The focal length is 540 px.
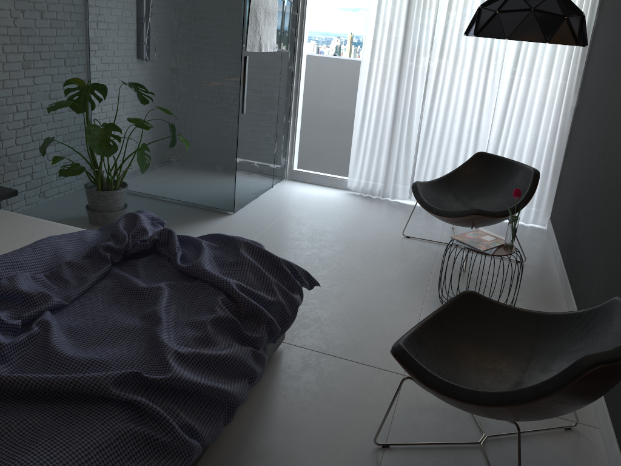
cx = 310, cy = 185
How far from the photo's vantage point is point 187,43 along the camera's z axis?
4.15 meters

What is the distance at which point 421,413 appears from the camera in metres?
2.31

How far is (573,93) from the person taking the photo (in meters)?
4.41

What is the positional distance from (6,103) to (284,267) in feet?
8.91

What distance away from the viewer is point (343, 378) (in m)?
2.49

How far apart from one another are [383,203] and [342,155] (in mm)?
664

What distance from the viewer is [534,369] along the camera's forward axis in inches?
83.6

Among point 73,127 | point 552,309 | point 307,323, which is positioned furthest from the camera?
point 73,127

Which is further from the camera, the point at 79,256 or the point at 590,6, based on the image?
the point at 590,6

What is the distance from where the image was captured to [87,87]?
153 inches

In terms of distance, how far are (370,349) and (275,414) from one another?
0.69 meters

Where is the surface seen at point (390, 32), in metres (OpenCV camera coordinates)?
(0.70, -1.34, 4.71)

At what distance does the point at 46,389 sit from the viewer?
1448 millimetres

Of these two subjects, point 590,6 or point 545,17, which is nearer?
point 545,17

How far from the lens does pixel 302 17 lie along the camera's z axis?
503 cm

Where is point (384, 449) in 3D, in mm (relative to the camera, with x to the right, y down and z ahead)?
(288, 1035, 2096)

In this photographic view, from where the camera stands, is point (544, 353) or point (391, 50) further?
point (391, 50)

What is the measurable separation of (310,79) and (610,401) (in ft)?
12.3

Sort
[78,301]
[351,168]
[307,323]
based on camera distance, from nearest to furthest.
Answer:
1. [78,301]
2. [307,323]
3. [351,168]

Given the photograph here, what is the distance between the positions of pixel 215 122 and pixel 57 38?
53.5 inches

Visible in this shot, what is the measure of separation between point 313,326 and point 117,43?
2.88 m

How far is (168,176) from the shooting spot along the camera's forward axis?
4.52 metres

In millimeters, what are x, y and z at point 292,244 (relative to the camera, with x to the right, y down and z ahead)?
(-136, 433, 3927)
